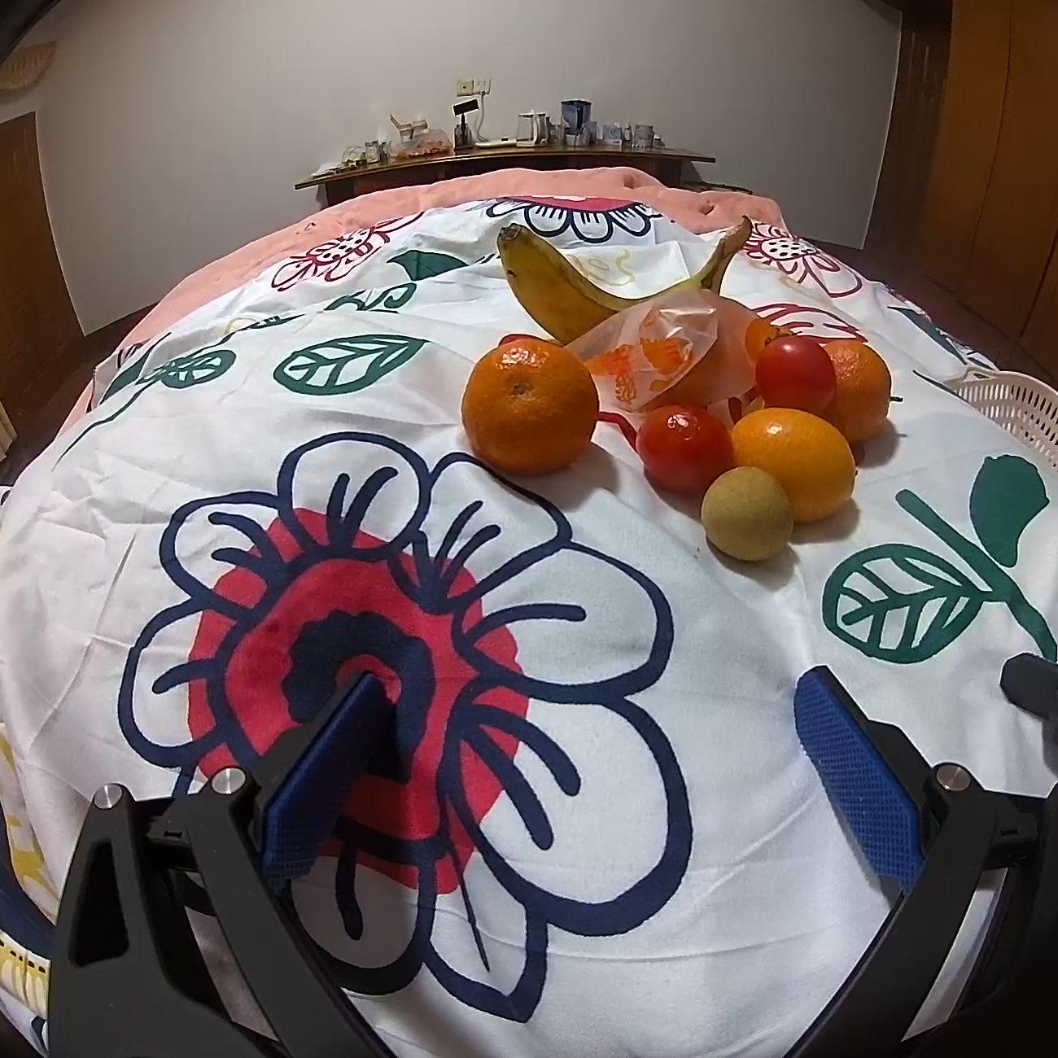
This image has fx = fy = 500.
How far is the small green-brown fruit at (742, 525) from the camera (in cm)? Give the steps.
True span ≈ 2.6 cm
Edge pixels: (727, 556), (768, 473)
Span in pixels = √((768 - 727)² + (556 - 473)²) = 93 px
Depth = focal length · true span / span in pixels = 500 · 2.6 / 93 = 14.0 cm
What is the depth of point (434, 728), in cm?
9.9
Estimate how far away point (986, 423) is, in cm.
17.2
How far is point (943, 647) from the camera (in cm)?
11.1
